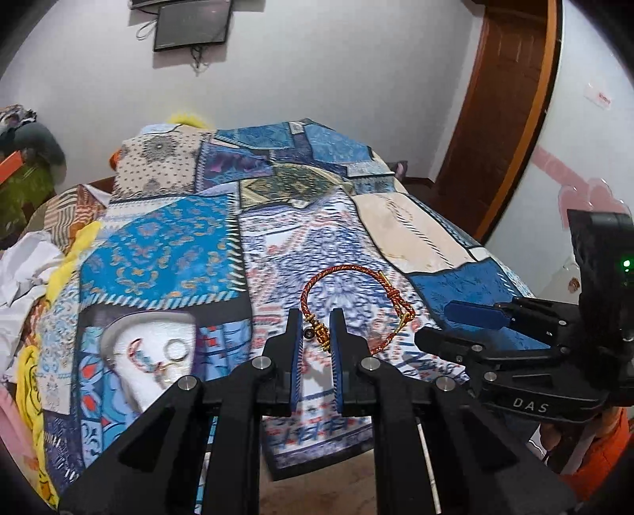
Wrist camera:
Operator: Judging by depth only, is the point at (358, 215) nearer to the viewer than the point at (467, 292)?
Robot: no
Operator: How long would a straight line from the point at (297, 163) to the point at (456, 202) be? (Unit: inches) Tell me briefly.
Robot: ~69.5 inches
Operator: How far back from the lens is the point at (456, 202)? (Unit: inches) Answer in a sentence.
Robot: I'd say 70.2 inches.
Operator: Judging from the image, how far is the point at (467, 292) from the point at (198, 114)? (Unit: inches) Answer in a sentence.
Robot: It comes to 57.5 inches.
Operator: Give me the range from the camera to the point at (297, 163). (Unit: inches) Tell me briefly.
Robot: Approximately 20.6 inches.
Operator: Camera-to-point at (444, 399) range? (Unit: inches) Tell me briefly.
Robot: Approximately 2.3 inches.
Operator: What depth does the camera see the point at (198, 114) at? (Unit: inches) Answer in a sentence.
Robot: The point at (198, 114) sits about 42.8 inches away.
